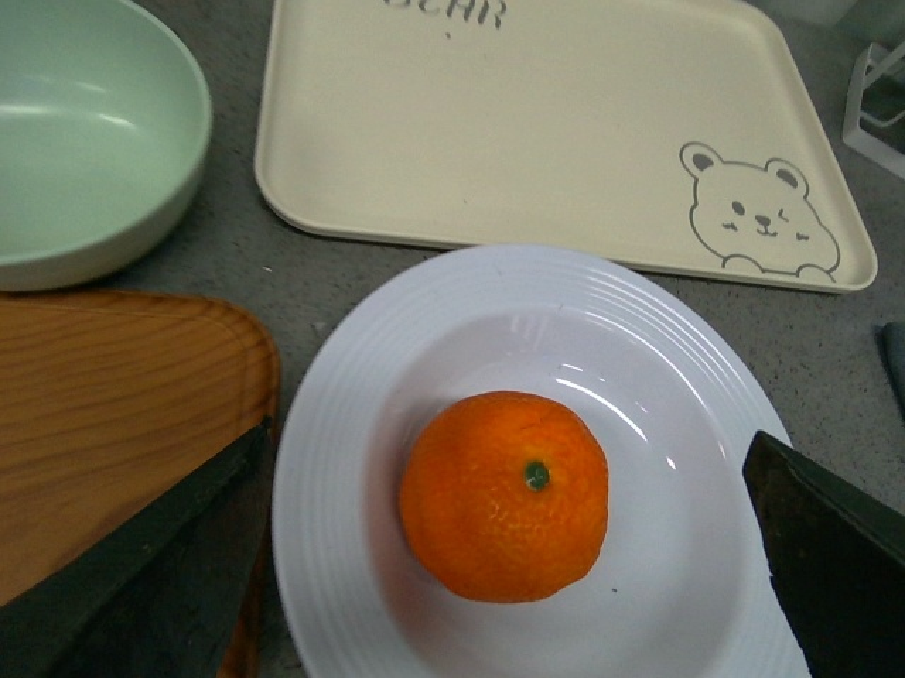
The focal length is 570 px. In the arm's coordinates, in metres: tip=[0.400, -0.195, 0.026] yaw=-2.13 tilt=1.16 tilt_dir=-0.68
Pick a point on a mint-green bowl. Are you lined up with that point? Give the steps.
Mint-green bowl: at (84, 140)
Where the gripper would land if lowered straight down: (391, 587)
Gap right in the image ≈ -0.155 m
Gap up in the image ≈ 0.177 m
Image right, in the arm's axes = (cos(yaw), sin(yaw)) = (cos(-2.13), sin(-2.13)) = (-0.531, -0.848)
Image up, in the arm's axes = (-sin(yaw), cos(yaw)) = (0.848, -0.531)
Move = gap right * image right + gap up * image up = -0.155 * (-0.531, -0.848) + 0.177 * (0.848, -0.531) = (0.232, 0.037) m
Goal = tip + move = (0.400, -0.195) + (0.232, 0.037) = (0.632, -0.158) m
Length of the move = sqrt(0.232^2 + 0.037^2) = 0.235 m
Lined up (within 0.02 m)? 0.235 >= 0.02, so no
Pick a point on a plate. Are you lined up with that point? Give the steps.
Plate: at (666, 411)
Where the gripper would land if lowered straight down: (391, 587)
Gap right in the image ≈ 0.121 m
Gap up in the image ≈ 0.083 m
Image right, in the arm's axes = (cos(yaw), sin(yaw)) = (cos(-2.13), sin(-2.13)) = (-0.531, -0.848)
Image up, in the arm's axes = (-sin(yaw), cos(yaw)) = (0.848, -0.531)
Move = gap right * image right + gap up * image up = 0.121 * (-0.531, -0.848) + 0.083 * (0.848, -0.531) = (0.006, -0.147) m
Goal = tip + move = (0.400, -0.195) + (0.006, -0.147) = (0.406, -0.342) m
Length of the move = sqrt(0.006^2 + (-0.147)^2) = 0.147 m
Lined up (within 0.02 m)? 0.147 >= 0.02, so no
